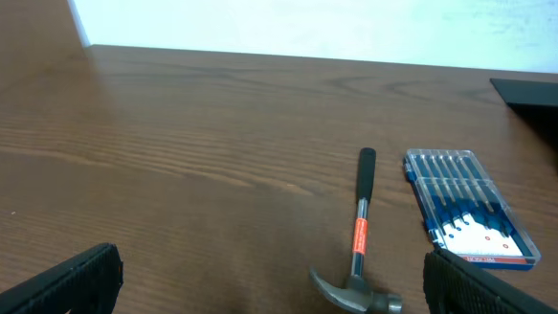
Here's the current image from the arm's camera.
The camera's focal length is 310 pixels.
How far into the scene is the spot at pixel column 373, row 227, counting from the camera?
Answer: around 27.5 cm
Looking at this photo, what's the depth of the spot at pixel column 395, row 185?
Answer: around 31.6 cm
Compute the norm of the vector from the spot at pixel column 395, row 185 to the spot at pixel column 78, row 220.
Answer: around 30.8 cm
